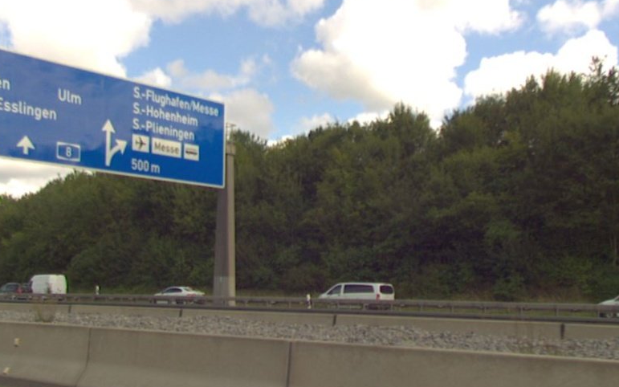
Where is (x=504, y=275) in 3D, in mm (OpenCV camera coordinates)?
(12588, 5194, 51943)

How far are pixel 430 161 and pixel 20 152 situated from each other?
4101 cm

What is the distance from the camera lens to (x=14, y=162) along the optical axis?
30003mm

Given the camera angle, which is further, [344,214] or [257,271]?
[257,271]

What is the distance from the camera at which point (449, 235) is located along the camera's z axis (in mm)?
55168

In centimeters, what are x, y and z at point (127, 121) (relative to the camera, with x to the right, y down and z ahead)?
(-774, -293, 3411)

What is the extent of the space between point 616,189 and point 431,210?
13223mm

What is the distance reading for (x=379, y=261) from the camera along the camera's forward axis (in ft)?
196

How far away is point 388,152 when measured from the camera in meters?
69.1

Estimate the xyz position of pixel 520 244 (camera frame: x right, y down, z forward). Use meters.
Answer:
(13.87, 3.32, 52.94)

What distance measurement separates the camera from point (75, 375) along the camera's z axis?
10068mm

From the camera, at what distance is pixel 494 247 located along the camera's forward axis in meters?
53.4

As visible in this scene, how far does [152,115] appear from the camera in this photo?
116ft

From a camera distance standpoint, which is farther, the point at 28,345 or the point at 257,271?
the point at 257,271

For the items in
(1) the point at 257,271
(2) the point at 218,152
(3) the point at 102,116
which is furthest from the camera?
(1) the point at 257,271

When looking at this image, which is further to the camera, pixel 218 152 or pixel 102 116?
pixel 218 152

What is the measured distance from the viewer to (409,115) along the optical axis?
7546 centimetres

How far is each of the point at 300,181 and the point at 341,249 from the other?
7.92m

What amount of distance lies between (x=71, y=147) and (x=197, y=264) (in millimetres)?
42659

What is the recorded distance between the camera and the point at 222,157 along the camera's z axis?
38338 millimetres

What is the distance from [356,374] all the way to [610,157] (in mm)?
45078

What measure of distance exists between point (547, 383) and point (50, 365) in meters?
6.95

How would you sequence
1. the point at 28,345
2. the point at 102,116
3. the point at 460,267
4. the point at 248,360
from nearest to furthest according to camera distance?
the point at 248,360 < the point at 28,345 < the point at 102,116 < the point at 460,267
